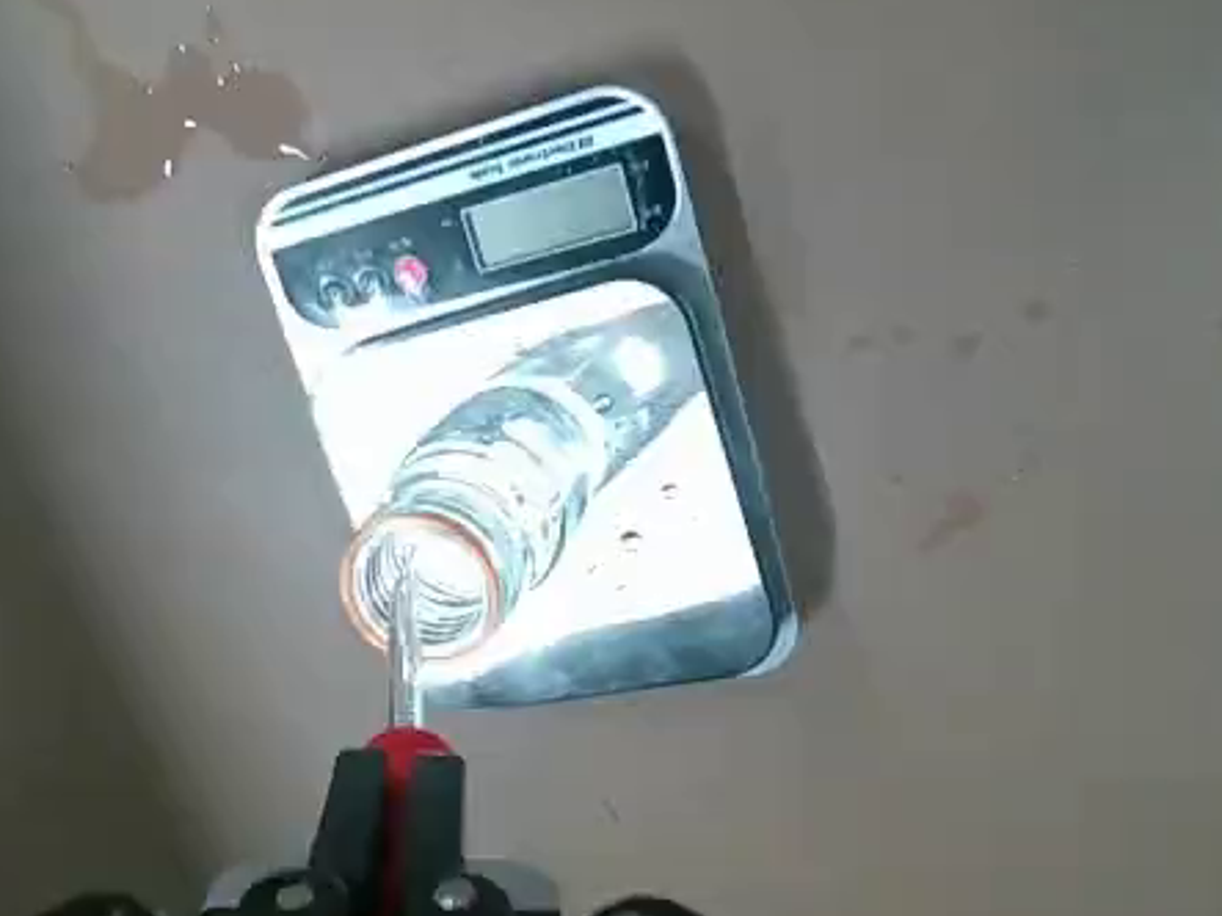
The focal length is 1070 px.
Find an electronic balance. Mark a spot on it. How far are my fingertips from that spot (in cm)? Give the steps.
Where the fingertips would meet: at (405, 803), depth ≈ 15.6 cm
Electronic balance: at (531, 395), depth ≈ 33.8 cm
Forward = object depth - fingertip depth = 33.8 - 15.6 = 18.2 cm
Right of the fingertips ≈ 3.0 cm
Down from the fingertips ≈ -6.5 cm
Straight-line distance = √(forward² + right² + down²) = √(18.2² + 3.0² + (-6.5)²) = 19.6 cm
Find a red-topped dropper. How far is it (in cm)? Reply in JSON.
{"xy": [395, 702], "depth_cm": 18.5}
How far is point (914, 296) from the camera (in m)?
0.33
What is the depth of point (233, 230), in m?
0.39
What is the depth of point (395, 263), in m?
0.36
